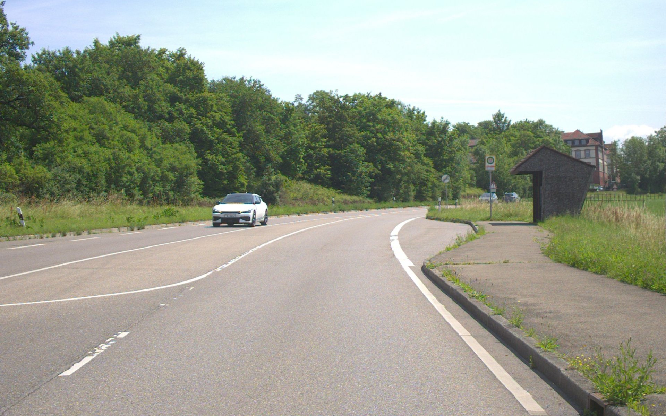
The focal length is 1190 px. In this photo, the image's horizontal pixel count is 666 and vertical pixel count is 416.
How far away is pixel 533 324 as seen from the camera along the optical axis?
39.3 ft

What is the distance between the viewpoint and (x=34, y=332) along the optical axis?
12762 millimetres

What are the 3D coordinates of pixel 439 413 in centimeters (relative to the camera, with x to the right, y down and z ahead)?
(75, 143, 815)

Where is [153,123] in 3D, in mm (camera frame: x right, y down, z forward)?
(-11158, -5003, 74625)

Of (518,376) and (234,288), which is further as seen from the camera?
(234,288)

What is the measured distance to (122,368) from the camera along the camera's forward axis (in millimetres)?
10343

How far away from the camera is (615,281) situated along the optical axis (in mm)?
17141

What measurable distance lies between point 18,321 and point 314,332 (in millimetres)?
3610

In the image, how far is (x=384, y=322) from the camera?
13697 millimetres

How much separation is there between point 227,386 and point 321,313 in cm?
567

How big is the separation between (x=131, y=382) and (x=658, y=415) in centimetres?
421

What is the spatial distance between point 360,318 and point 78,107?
59.9m

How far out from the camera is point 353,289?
1848 centimetres

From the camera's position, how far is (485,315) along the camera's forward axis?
14029 mm

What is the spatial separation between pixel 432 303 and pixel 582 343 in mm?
5655

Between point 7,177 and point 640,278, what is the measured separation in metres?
44.1

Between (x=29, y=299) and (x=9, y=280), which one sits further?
(x=9, y=280)

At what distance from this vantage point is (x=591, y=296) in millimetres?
14934

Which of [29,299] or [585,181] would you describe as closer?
[29,299]

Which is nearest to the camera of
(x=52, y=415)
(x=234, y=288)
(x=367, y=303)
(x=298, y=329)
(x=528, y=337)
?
(x=52, y=415)

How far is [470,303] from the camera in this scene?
1555 centimetres

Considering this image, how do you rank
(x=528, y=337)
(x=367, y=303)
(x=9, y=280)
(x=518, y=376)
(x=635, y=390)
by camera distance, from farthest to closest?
(x=9, y=280), (x=367, y=303), (x=528, y=337), (x=518, y=376), (x=635, y=390)

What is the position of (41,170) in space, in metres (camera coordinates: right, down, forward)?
(-14.83, -1.68, 60.92)
